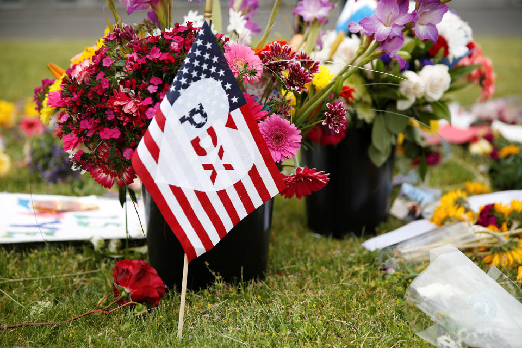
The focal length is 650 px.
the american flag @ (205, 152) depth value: 1062 millimeters.
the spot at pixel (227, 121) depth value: 1064 millimeters.
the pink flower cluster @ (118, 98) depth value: 1079 millimeters.
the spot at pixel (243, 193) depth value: 1094 millimeters.
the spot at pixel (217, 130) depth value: 1063 millimeters.
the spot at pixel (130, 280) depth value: 1155 millimeters.
